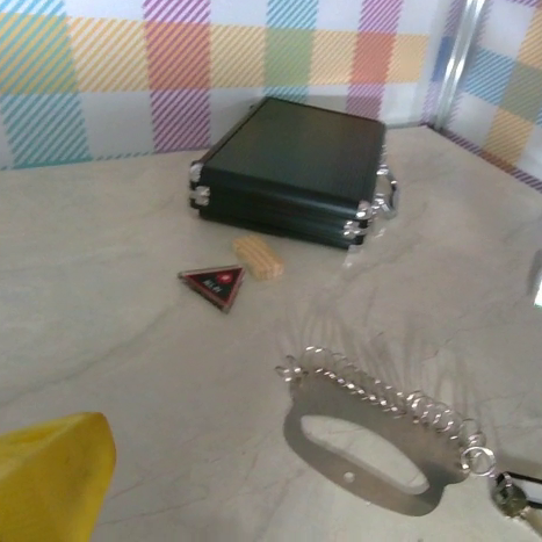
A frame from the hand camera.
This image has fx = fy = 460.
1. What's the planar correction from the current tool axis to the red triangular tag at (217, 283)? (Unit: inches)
left 4.6 in / down 5.4 in
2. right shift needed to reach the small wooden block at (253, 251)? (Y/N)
N
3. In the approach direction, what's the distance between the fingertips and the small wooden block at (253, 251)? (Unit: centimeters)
37.3 cm
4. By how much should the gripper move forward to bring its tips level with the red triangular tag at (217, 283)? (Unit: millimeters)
320 mm
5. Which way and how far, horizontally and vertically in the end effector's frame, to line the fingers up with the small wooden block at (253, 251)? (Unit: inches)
left 3.5 in / down 5.0 in
